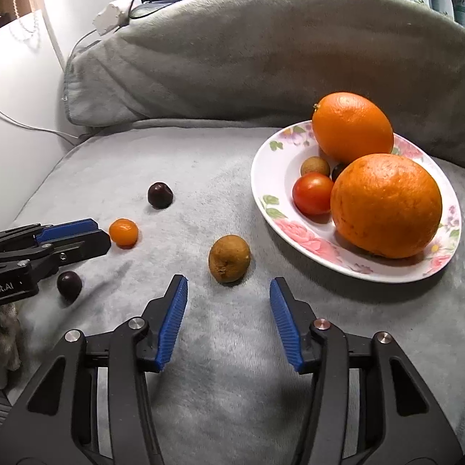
**Between the plate and the large orange seen at (384,200), which is nearer the lens?**
The large orange.

**From where this photo was taken, how far away is the grey fleece cover seen at (229,399)? Report lengths in centimetres. Round it. Don't use digits.**
Nine centimetres.

**Find the distance between the brown fruit seen at (229,255) and the camera. Report lengths in centimetres. Round it. Don't use digits.**
Thirteen centimetres.

**Does the brown fruit seen at (229,255) measure less than 6.1 centimetres from side to side?**
Yep.

